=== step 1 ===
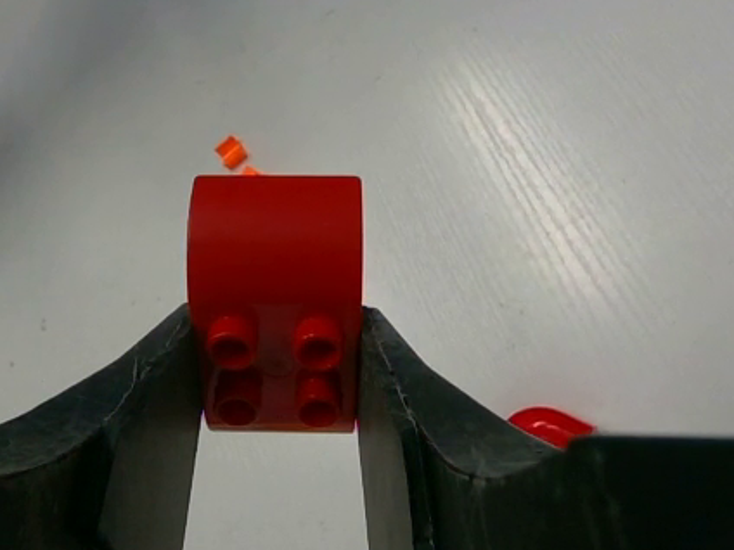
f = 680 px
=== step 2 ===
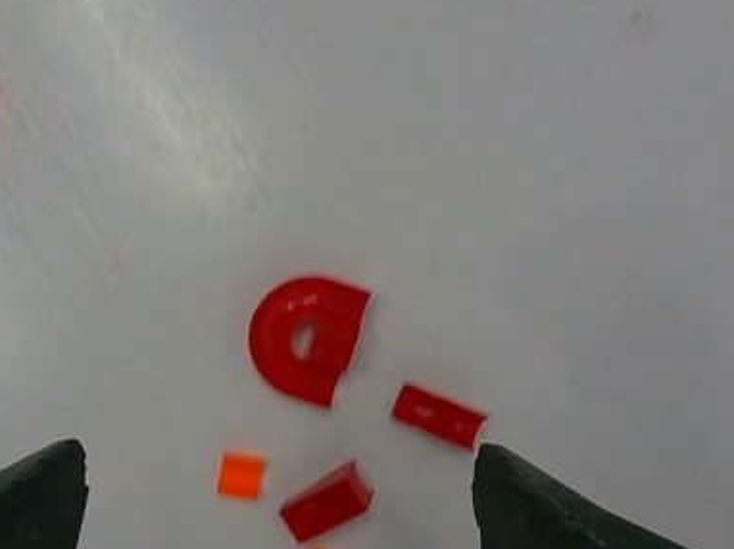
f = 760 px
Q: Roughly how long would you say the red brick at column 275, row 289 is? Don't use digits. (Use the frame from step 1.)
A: Two inches.
